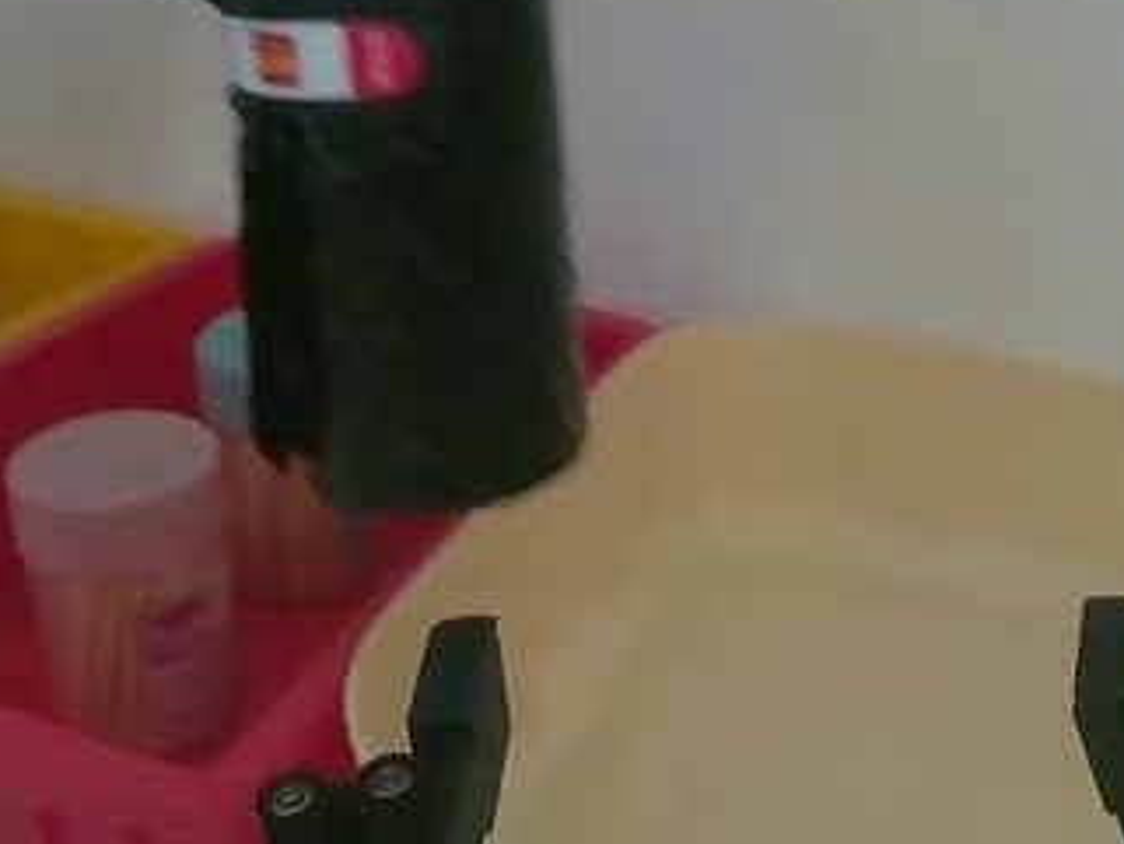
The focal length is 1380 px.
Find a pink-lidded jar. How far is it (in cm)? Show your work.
Location: (113, 495)
Edges: (38, 594), (229, 572)
Span in pixels = √((229 − 38)² + (594 − 572)²) = 192 px
Physical span ≈ 4.4 cm
Distance from the camera = focal length × physical span ÷ span in pixels = 1380 × 4.4 ÷ 192 = 31.6 cm
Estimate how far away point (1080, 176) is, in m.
0.380
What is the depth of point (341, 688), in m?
0.275
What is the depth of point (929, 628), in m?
0.389
